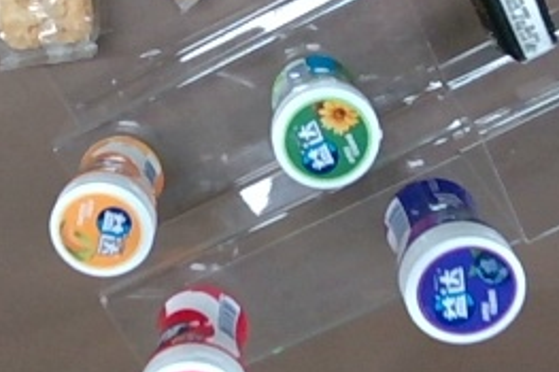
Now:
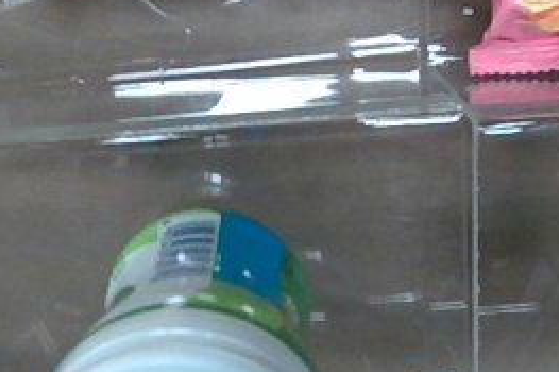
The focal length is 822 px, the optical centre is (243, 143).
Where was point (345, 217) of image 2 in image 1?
[371, 44]
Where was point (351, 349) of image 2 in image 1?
[401, 107]
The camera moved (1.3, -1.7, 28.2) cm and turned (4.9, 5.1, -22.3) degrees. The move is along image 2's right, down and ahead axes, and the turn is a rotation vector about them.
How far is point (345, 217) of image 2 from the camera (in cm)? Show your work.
Same point in image 1: (371, 44)
Lens distortion: small
Corrected for the turn = (371, 44) rotated by (-4.9, -5.1, 22.3) degrees = (312, 155)
Parallax in y = 155 - 217 = -62 px
Pixels from centre = 155 - 143 = 12 px
Depth = (focal length × move down - pixels from centre × move ahead) / parallax = (822 × (-1.7) - 12 × 28.2) / (-62) = (-1397.4 - 338.4) / (-62) = -1735.8 / (-62) = 28.0 cm
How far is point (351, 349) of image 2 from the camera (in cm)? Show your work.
Same point in image 1: (401, 107)
Lens distortion: small
Corrected for the turn = (401, 107) rotated by (-4.9, -5.1, 22.3) degrees = (317, 224)
Parallax in y = 224 - 349 = -125 px
Pixels from centre = 224 - 143 = 81 px
Depth = (focal length × move down - pixels from centre × move ahead) / parallax = (822 × (-1.7) - 81 × 28.2) / (-125) = (-1397.4 - 2284.2) / (-125) = -3681.6 / (-125) = 29.5 cm
